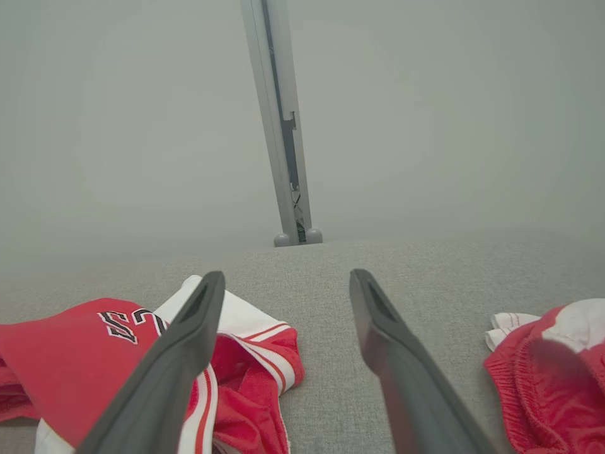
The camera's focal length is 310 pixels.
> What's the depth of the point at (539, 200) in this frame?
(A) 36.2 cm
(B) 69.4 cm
B
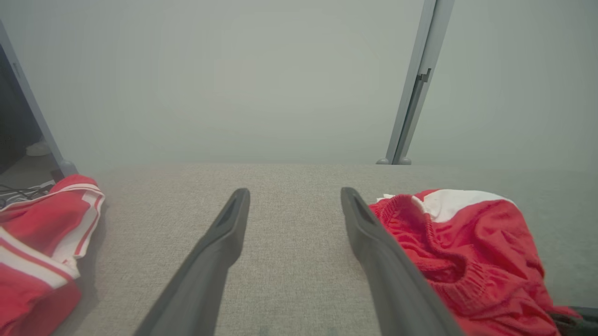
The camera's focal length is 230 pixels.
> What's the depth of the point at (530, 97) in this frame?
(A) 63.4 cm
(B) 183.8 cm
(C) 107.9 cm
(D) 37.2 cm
A
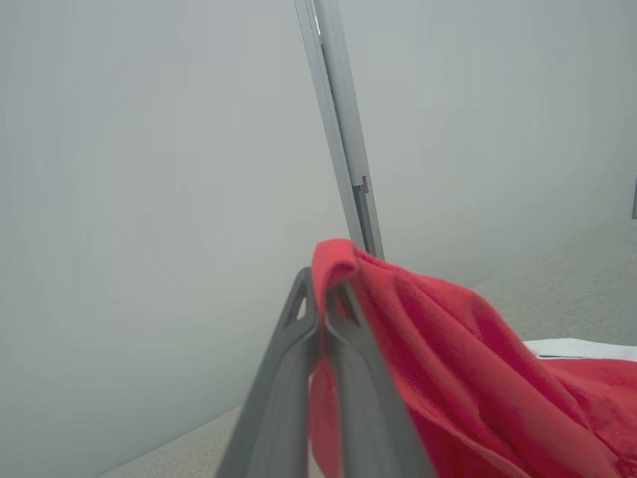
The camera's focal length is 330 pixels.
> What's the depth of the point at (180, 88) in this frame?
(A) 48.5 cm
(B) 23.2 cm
A
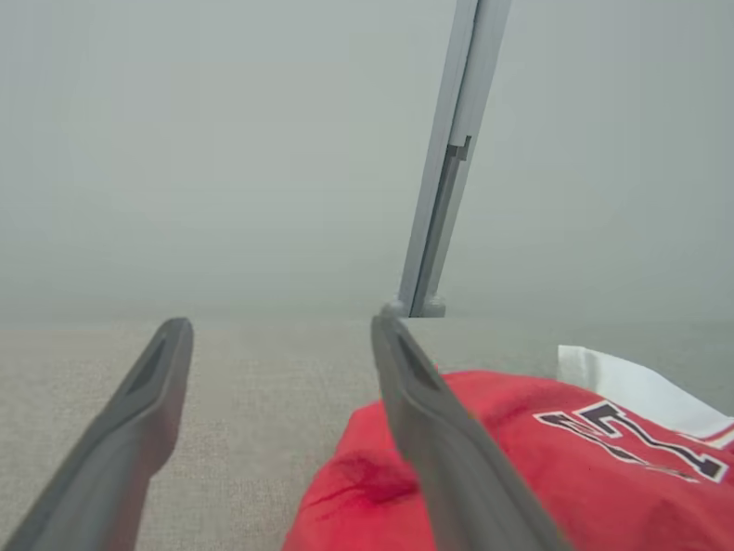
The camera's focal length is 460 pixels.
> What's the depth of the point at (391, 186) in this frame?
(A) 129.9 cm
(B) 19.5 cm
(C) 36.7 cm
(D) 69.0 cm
D
